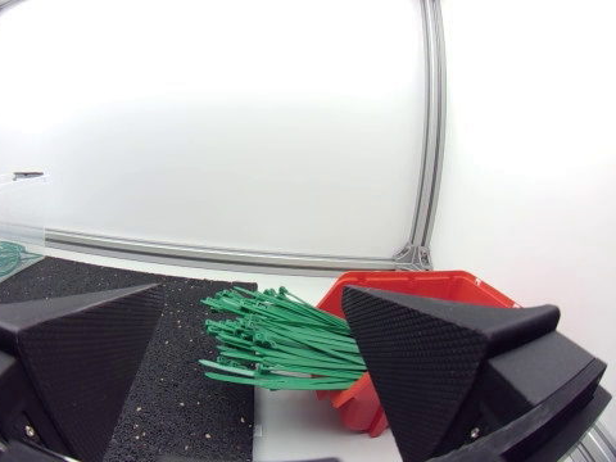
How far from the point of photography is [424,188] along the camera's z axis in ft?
2.049

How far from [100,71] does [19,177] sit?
0.312 meters

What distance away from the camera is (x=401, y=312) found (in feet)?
0.235

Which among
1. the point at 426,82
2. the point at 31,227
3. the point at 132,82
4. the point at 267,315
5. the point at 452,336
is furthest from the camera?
the point at 426,82

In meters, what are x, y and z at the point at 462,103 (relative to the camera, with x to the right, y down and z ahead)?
(0.335, -0.254, 0.506)

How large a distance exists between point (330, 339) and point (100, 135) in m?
0.628

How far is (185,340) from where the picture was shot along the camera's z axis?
1.065 feet

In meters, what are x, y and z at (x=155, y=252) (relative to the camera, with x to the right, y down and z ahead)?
(-0.321, 0.048, 0.560)

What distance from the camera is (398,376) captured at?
7.0cm

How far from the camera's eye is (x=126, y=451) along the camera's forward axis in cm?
15.3

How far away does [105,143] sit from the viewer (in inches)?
20.38

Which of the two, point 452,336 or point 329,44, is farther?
point 329,44

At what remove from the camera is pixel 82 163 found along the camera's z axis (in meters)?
0.517

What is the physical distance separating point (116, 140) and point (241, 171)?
300 millimetres

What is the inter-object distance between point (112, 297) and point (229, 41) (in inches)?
24.48

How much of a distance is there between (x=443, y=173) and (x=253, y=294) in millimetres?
506

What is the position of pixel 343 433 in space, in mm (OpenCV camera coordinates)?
(44, 200, 239)

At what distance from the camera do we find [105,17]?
42.6 centimetres

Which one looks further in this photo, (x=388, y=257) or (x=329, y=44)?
(x=388, y=257)

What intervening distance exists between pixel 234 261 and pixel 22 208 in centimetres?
44.9

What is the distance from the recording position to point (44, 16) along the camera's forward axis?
0.369 metres

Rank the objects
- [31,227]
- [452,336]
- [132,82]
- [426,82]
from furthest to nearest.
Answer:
[426,82] > [132,82] > [31,227] > [452,336]
